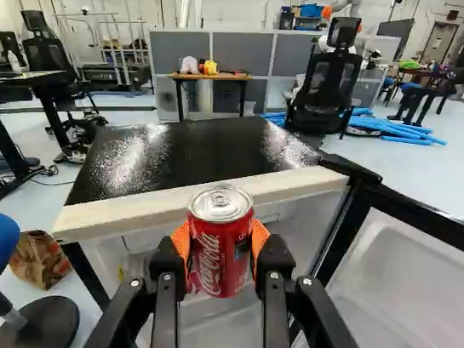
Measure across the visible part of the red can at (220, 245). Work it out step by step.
True size: about 10.7 cm
Edge pixels: (220, 185), (220, 297)
Size in pixels = 297 - 185 = 112 px
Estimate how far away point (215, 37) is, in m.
2.647
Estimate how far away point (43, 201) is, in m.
1.534
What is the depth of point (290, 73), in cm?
290.8
